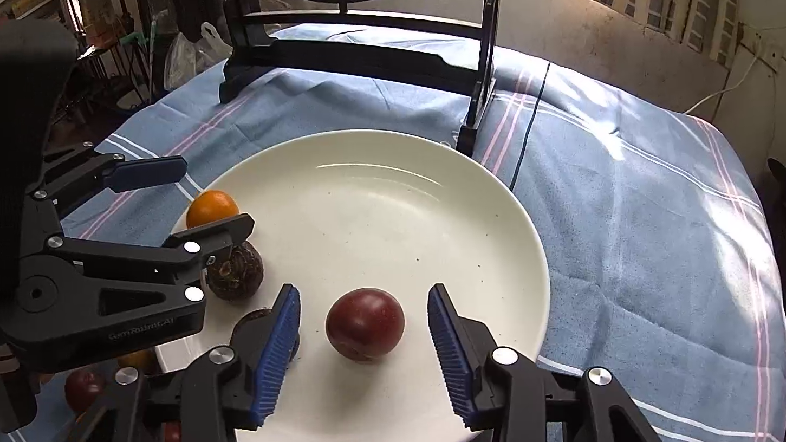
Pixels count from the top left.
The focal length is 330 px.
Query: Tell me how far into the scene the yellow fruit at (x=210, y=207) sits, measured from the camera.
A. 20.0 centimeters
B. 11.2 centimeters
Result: A.
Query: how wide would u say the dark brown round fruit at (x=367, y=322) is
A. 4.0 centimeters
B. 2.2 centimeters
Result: A.
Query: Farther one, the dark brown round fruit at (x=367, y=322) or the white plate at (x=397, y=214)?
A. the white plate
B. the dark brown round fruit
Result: A.
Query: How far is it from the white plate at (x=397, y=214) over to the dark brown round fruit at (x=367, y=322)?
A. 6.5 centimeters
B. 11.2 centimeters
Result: B.
